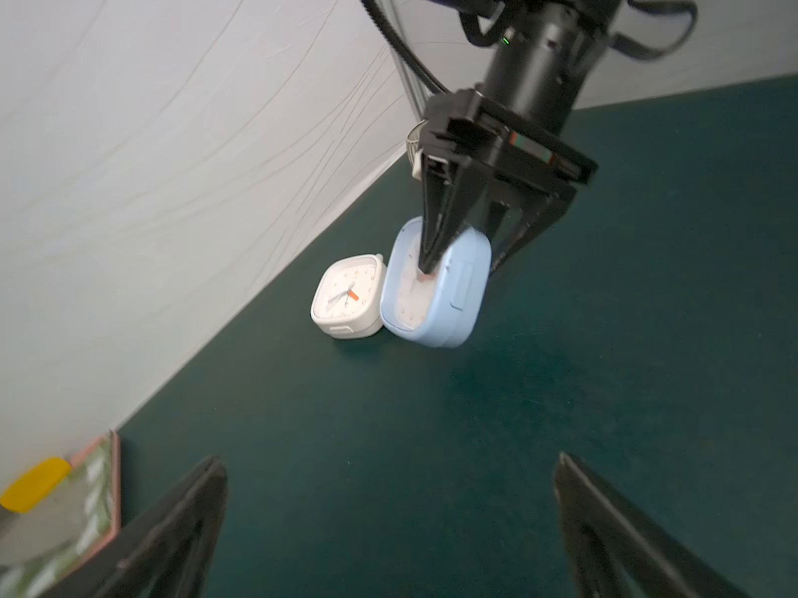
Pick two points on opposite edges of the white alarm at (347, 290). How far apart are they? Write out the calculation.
Physical span ≈ 9.7 cm
Edges: (345, 338), (350, 257)
Span in the image = √((350 - 345)² + (338 - 257)²) = 81 px
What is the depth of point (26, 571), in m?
0.331
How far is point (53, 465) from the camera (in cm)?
42.9
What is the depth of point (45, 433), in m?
0.442
